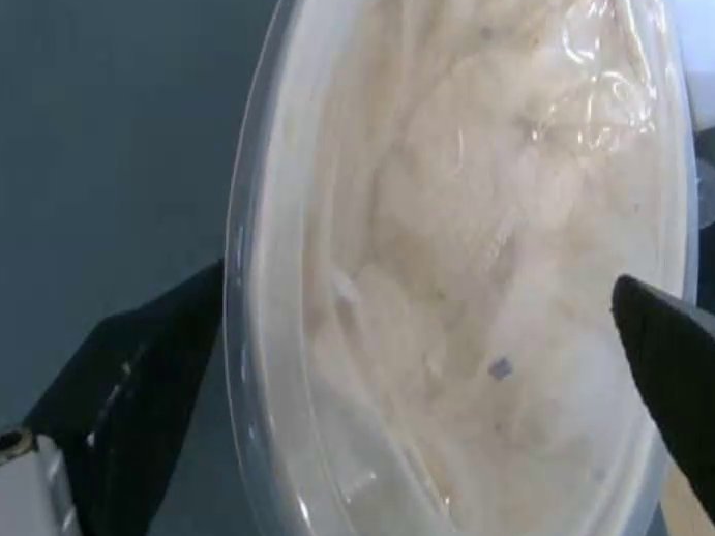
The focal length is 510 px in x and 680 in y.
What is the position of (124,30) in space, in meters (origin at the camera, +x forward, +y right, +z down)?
(0.131, -0.058, -0.045)

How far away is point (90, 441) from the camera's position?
0.075 meters

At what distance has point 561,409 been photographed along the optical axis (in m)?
0.143

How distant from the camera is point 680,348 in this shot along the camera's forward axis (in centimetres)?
9.8

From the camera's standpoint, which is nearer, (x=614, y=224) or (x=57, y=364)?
(x=57, y=364)

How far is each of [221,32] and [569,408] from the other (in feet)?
0.423

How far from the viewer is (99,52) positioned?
0.416 ft

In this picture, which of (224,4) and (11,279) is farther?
(224,4)

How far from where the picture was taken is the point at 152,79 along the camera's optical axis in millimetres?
134

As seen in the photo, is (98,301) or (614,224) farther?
(614,224)

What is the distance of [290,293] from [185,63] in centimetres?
7.3

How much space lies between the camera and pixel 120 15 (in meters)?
0.131

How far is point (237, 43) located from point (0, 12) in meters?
0.056

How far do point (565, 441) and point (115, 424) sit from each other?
4.55 inches

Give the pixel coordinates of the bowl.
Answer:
(463, 260)

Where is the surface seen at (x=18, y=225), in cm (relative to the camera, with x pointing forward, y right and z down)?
(11.2, -7.3, -0.7)

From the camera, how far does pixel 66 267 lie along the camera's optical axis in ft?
0.383

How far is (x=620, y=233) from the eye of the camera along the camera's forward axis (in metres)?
0.164
